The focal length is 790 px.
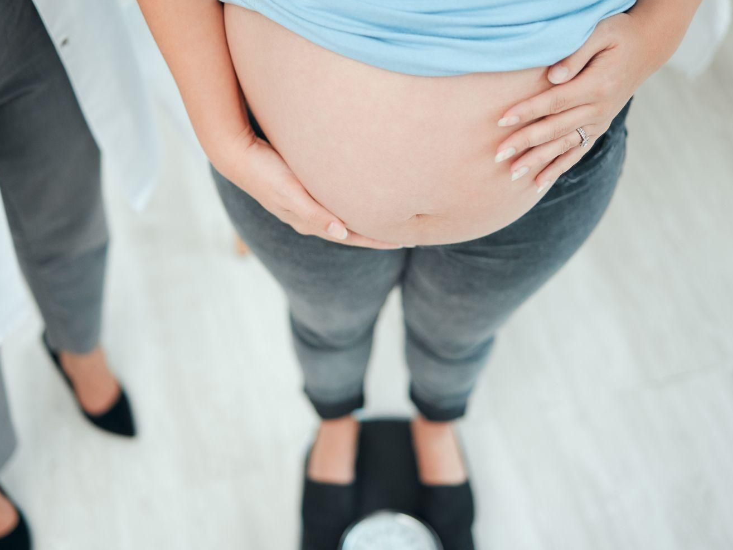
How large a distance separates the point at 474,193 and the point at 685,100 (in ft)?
4.11

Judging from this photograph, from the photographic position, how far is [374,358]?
4.92ft

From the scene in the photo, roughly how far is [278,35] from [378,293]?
1.23 ft

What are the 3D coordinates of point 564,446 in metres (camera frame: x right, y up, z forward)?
(0.34, -0.30, 1.42)

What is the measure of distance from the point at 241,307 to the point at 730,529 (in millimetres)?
918

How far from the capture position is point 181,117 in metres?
1.06

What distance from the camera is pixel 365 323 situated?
3.37 feet

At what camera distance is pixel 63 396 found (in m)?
1.44

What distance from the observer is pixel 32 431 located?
1.40m

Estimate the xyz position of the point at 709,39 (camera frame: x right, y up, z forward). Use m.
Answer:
(0.44, 0.30, 1.07)

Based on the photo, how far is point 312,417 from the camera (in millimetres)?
1432

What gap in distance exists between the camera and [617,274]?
1595 mm

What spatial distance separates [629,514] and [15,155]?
111 cm

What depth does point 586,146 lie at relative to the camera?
0.75 m

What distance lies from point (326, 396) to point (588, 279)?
65cm

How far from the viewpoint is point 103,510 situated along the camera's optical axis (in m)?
1.33

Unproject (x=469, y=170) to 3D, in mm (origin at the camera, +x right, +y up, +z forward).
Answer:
(90, 93, 713)

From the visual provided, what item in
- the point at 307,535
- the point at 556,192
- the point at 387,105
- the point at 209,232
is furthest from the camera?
the point at 209,232

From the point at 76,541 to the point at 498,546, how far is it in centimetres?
71

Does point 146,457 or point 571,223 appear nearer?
point 571,223

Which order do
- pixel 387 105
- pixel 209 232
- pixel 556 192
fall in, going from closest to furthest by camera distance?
pixel 387 105 < pixel 556 192 < pixel 209 232

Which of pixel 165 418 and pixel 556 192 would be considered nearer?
pixel 556 192

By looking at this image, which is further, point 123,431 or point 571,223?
point 123,431
